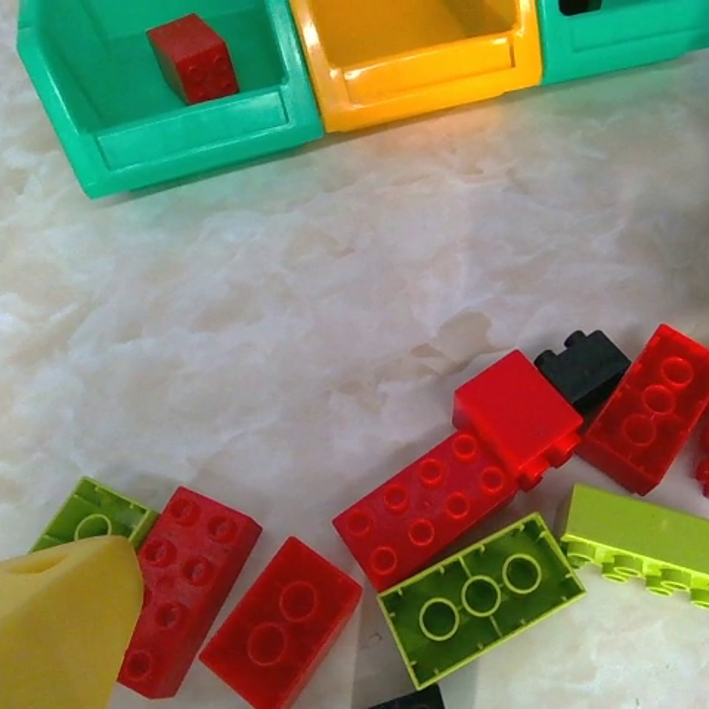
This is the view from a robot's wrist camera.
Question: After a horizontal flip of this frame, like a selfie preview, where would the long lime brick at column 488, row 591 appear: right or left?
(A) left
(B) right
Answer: (A)

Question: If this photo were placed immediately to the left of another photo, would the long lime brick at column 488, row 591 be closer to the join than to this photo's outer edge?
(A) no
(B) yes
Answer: (B)

